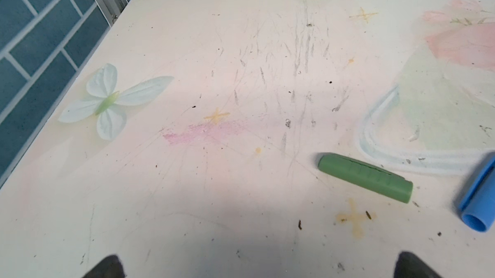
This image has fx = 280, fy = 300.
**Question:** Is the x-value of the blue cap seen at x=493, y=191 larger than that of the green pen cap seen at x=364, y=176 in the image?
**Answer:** Yes.

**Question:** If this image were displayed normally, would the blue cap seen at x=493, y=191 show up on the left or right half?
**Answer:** Right.

